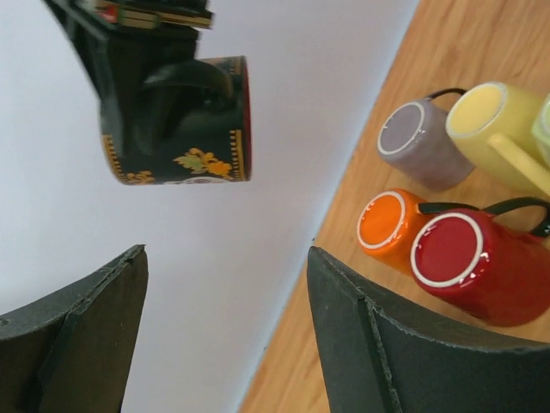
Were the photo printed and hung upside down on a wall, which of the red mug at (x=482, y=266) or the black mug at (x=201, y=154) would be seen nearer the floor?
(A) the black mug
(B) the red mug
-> (A) the black mug
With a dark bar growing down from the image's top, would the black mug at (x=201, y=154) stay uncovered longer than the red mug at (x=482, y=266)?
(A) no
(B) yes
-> (A) no
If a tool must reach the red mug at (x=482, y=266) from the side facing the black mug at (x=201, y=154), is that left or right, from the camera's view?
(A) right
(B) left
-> (B) left
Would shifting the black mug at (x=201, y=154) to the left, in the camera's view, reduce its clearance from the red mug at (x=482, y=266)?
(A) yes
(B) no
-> (B) no
